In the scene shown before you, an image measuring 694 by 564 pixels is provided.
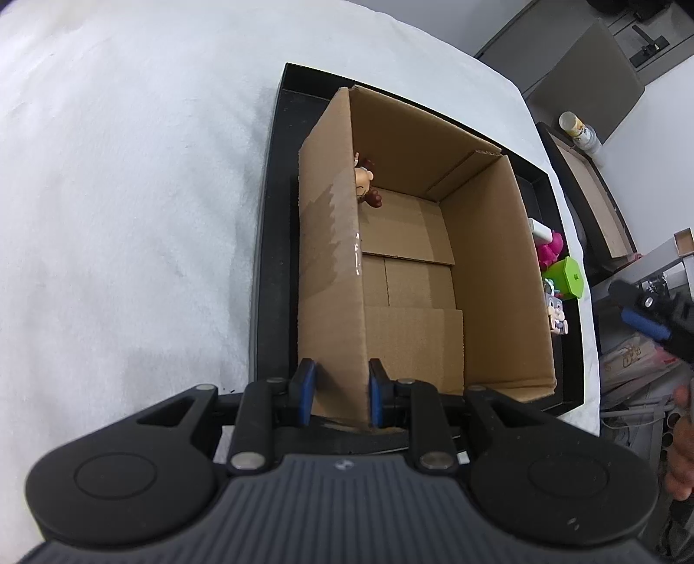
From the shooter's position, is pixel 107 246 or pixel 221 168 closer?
pixel 107 246

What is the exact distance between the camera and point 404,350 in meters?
0.238

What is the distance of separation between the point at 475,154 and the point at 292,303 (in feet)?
0.593

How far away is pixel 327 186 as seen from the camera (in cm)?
17.3

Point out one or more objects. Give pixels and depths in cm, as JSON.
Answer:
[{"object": "bench", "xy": [130, 173], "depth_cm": 20.1}, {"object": "corrugated cardboard box", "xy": [490, 269], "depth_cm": 24.0}]

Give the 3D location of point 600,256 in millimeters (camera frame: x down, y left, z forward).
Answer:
(-69, -511, 492)

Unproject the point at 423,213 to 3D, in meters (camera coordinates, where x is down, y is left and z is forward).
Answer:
(-0.070, -0.074, 0.285)

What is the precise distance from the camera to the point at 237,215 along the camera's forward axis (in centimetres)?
22.9

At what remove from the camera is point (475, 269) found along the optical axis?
10.08 inches

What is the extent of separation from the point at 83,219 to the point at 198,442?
20.7cm

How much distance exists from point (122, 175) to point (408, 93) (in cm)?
35.5

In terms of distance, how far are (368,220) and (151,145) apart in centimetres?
19.3

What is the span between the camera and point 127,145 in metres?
0.205

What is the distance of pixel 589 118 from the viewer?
0.643 m

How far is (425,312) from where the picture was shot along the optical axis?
0.253m

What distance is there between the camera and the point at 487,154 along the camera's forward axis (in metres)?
0.225

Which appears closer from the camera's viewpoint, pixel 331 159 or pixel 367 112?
pixel 331 159

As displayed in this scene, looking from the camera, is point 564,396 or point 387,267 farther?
point 564,396
